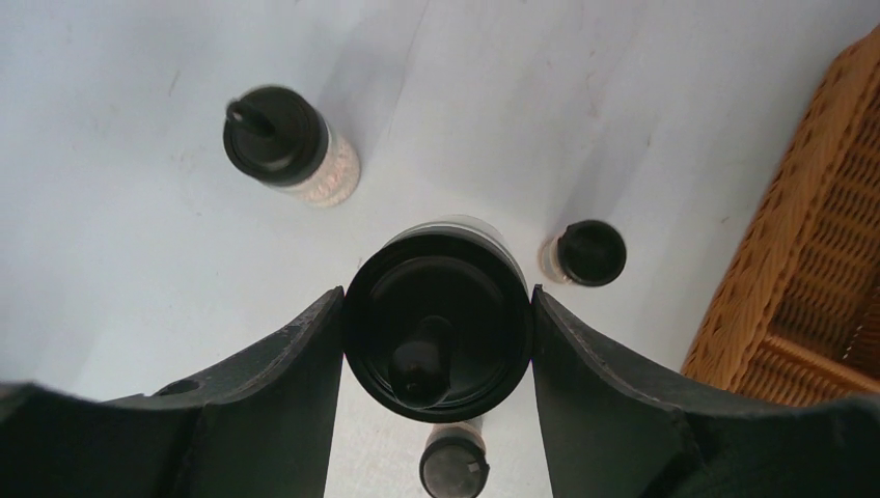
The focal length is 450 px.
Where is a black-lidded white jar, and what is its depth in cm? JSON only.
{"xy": [289, 150], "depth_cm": 27.6}
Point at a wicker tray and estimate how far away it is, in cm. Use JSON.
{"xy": [787, 342], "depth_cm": 29.5}
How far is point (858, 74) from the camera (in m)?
0.309
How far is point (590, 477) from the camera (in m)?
0.090
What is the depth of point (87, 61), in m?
0.410
